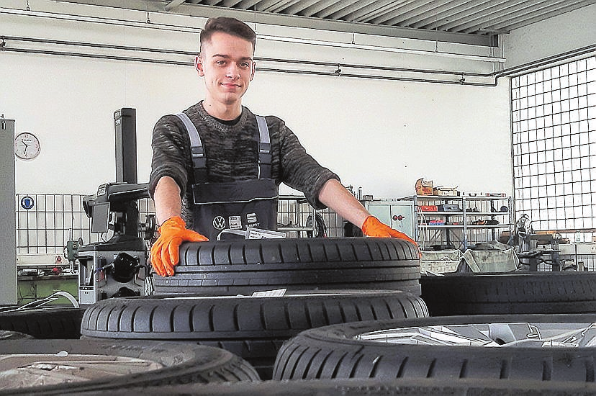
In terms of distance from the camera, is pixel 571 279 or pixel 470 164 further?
pixel 470 164

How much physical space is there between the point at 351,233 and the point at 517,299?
23.7 feet

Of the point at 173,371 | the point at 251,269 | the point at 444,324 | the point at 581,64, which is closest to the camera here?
the point at 173,371

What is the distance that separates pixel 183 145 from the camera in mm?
2270

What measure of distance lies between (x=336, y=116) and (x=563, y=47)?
2.90 metres

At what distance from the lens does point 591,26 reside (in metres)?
9.78

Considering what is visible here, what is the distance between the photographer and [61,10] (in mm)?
8492

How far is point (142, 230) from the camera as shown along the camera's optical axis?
23.8ft

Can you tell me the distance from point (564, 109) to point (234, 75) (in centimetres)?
869

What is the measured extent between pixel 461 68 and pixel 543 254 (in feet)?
9.77

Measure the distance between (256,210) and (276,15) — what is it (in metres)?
7.55

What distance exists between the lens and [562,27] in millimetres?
10117

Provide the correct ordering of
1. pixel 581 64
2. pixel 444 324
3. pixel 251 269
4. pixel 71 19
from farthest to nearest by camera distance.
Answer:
pixel 581 64
pixel 71 19
pixel 251 269
pixel 444 324

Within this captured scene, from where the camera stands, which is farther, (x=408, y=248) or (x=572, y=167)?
(x=572, y=167)

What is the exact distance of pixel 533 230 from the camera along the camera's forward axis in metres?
10.3

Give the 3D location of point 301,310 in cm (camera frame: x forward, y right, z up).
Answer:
(112, 1, -15)

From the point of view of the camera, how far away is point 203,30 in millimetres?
2396

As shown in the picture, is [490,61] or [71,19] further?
[490,61]

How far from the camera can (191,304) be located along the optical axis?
1148 millimetres

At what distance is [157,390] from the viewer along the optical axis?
15.9 inches

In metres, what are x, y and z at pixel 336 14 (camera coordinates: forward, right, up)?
(9.66, 0.45, 2.15)

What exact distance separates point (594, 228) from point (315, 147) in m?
3.47

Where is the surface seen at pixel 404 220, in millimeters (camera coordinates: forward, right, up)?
(9703, 1248, -267)
